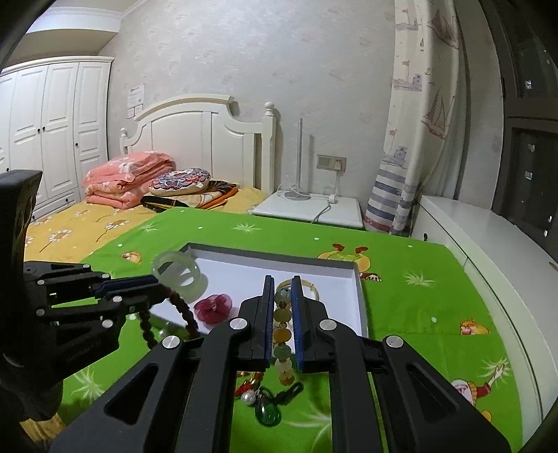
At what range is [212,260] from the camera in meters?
0.367

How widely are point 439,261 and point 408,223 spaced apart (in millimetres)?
411

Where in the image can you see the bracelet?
(181, 310)

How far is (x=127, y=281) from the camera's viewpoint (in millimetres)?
140

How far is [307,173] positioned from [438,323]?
3.857 ft

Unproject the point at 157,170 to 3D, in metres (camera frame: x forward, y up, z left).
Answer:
(1.312, 0.428, 0.879)

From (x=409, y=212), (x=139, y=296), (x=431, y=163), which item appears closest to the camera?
(x=139, y=296)

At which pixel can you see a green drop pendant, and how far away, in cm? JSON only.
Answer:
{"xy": [268, 415], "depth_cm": 14.1}

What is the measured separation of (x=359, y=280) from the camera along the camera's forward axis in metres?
0.282

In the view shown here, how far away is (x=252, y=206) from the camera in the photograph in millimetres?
1143

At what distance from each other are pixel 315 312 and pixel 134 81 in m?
2.369

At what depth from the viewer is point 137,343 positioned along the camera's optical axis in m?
0.195

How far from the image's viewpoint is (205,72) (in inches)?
46.08

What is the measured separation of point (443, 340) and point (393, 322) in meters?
0.083

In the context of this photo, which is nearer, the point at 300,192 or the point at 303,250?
the point at 303,250

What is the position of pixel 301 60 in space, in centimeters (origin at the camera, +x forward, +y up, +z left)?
(100.8, 103.2, -12.5)

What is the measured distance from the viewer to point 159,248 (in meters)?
0.399

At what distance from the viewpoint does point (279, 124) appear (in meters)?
1.216

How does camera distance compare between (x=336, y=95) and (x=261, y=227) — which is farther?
(x=336, y=95)

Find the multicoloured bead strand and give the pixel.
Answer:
[283,335]
